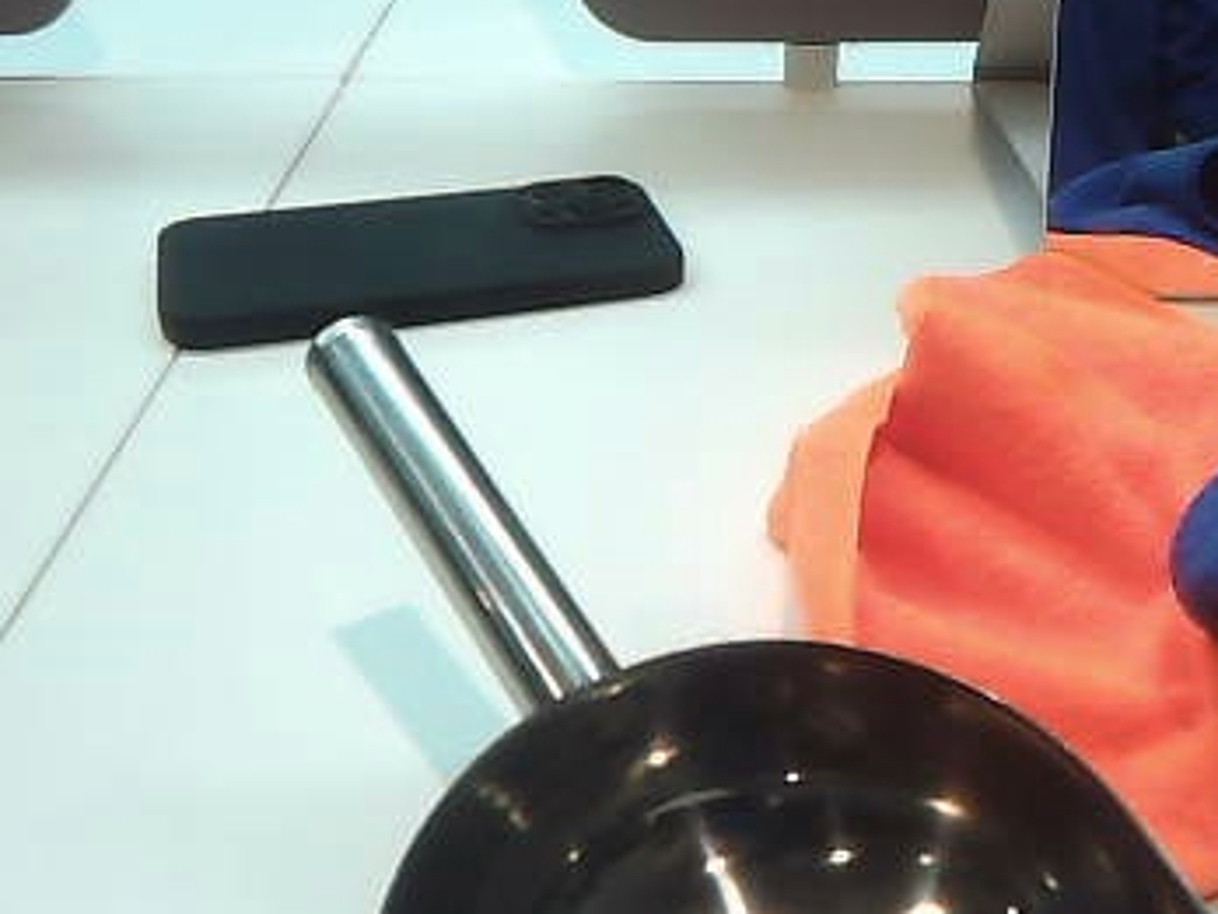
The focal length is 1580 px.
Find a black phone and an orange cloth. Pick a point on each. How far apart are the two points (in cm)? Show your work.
Black phone: at (246, 278), depth ≈ 49.9 cm
Orange cloth: at (978, 516), depth ≈ 36.9 cm
Offset across the image ≈ 22.5 cm
Depth offset = 49.9 - 36.9 = 13.0 cm
Total distance = sqrt(offset across the image^2 + depth offset^2) = sqrt(22.5^2 + 13.0^2) = 26.0 cm
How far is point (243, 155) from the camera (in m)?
0.612
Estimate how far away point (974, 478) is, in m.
0.372
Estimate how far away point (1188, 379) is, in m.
0.404
